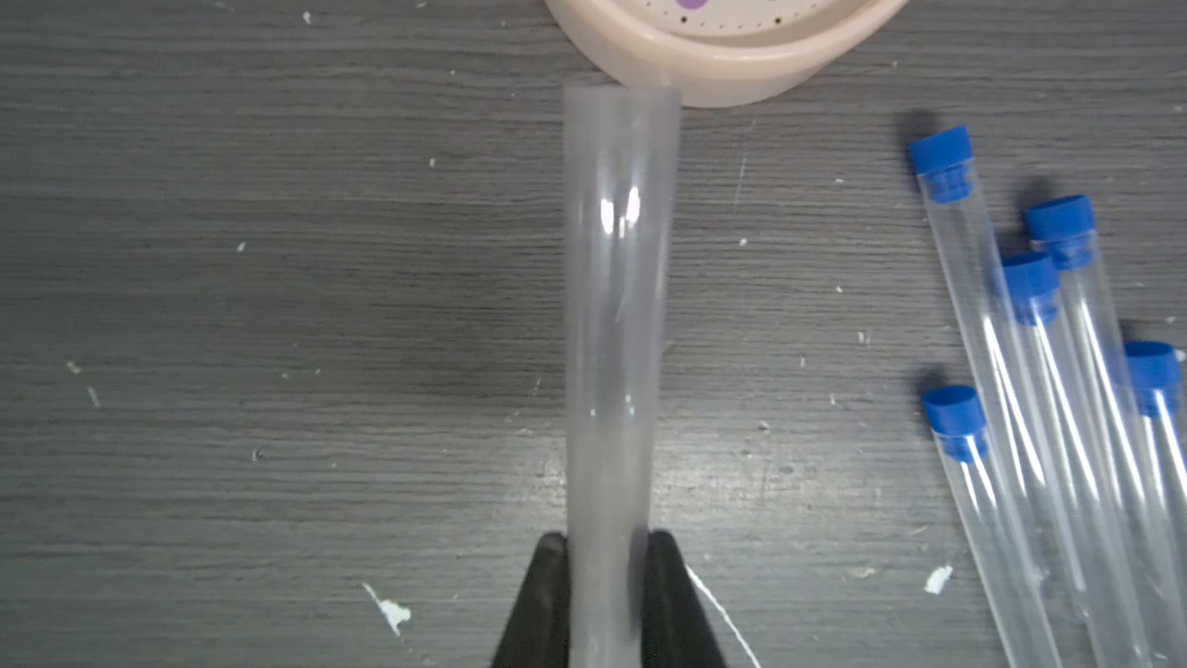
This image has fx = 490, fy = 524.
Q1. Longest visible extent of the blue stopper at <943, 155>?
A. 1.5 inches B. 0.8 inches
A1. B.

